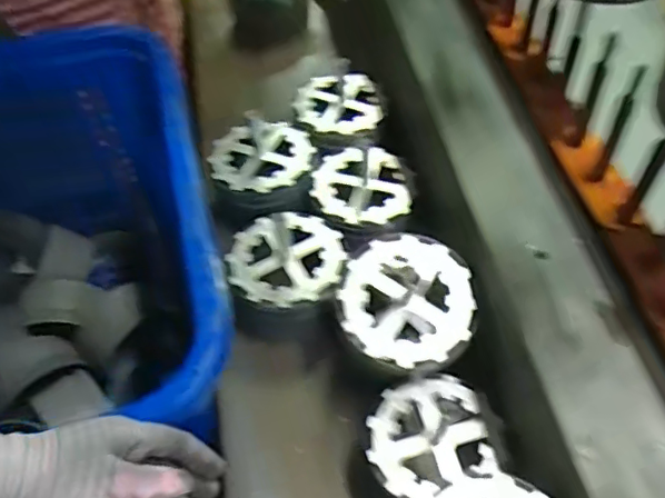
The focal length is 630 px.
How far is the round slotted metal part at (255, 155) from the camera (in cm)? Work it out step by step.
Opposite edges: (207, 157), (314, 157)
Real span ≈ 13.6 cm
Span in pixels = 314 - 207 = 107 px
Depth = focal length × real span / span in pixels = 630 × 13.6 / 107 = 80.1 cm
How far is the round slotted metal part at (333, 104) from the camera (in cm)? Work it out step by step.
Opposite edges: (292, 104), (383, 104)
Real span ≈ 12.5 cm
Span in pixels = 383 - 292 = 91 px
Depth = focal length × real span / span in pixels = 630 × 12.5 / 91 = 86.5 cm
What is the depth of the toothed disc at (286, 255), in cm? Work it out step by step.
Opposite edges: (224, 259), (347, 259)
Real span ≈ 13.7 cm
Span in pixels = 347 - 224 = 123 px
Depth = focal length × real span / span in pixels = 630 × 13.7 / 123 = 70.2 cm
